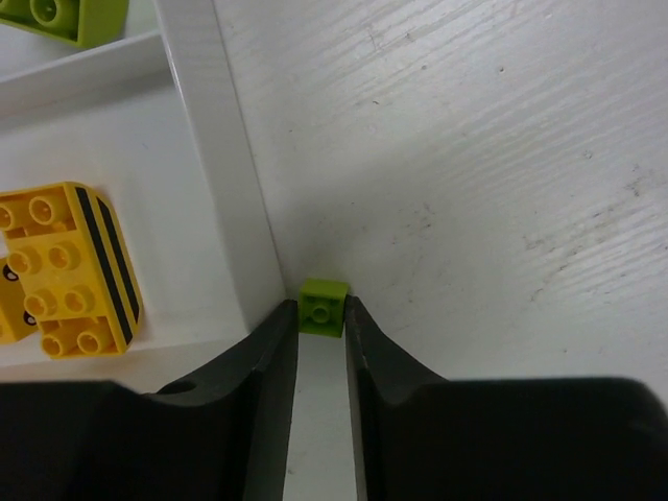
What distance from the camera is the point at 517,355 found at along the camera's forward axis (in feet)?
0.486

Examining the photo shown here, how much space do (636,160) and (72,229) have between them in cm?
18.3

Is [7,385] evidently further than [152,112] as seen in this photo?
No

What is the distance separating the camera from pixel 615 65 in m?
0.117

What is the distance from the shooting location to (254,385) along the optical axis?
0.076m

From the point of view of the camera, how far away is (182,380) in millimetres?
78

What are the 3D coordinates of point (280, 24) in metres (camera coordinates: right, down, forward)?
(-0.017, -0.071, 0.128)

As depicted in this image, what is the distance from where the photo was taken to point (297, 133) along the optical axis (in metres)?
0.137

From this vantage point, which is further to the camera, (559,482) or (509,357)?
(509,357)

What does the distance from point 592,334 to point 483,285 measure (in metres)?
0.041

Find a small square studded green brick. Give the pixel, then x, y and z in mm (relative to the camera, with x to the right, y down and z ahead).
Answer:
(321, 305), at (-5, 18, 143)

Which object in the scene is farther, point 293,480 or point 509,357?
point 293,480

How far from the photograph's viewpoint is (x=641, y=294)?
13.5 centimetres

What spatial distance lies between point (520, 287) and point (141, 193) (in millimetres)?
139

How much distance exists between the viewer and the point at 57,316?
14.9 centimetres

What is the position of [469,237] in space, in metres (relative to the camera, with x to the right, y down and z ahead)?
(0.045, -0.005, 0.138)

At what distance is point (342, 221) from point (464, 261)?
0.144 feet

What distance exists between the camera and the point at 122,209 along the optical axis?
154 mm
